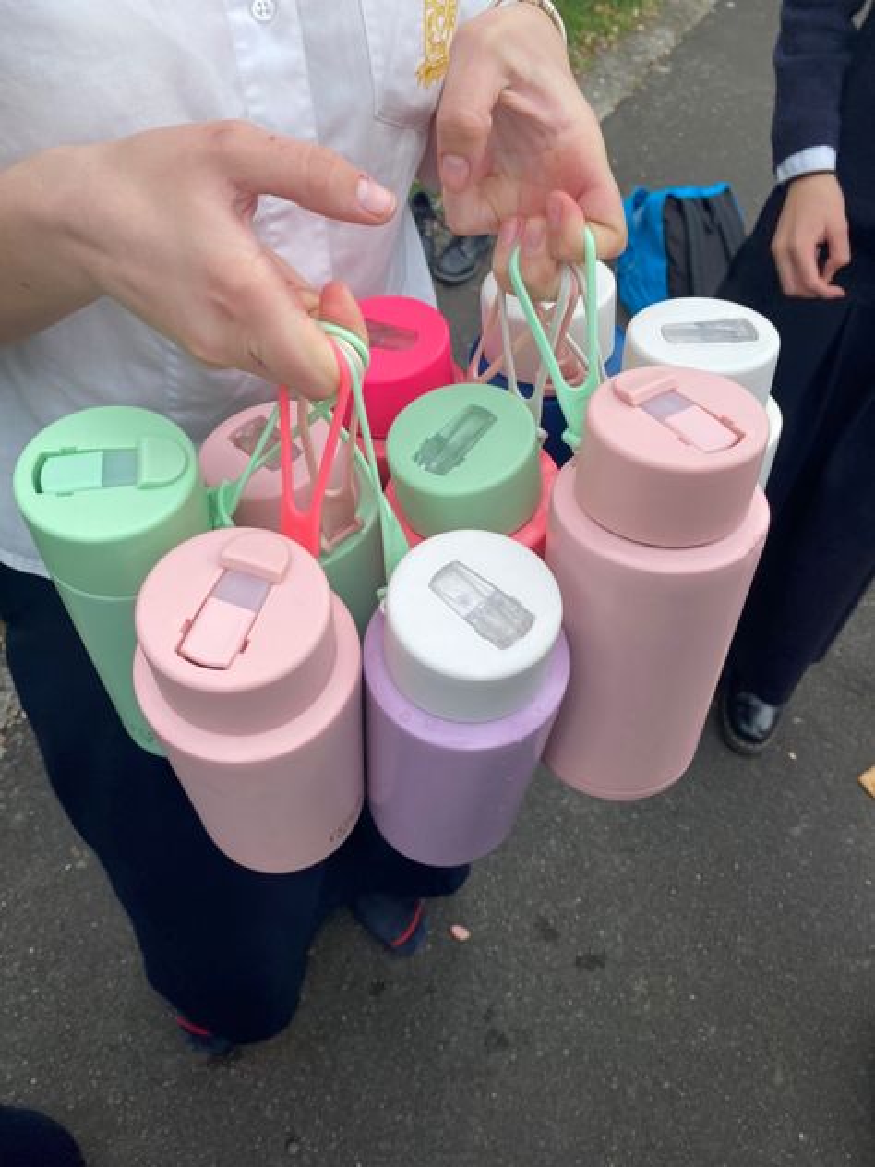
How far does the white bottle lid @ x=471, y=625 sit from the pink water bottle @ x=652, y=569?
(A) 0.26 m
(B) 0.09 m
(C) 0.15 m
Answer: (B) 0.09 m
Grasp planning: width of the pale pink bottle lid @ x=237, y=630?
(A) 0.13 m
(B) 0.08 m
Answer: (B) 0.08 m
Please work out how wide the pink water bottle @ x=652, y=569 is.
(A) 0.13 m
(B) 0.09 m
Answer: (B) 0.09 m
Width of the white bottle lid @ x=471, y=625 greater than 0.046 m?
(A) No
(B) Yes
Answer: (B) Yes
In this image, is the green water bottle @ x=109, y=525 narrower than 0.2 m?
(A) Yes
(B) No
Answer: (A) Yes
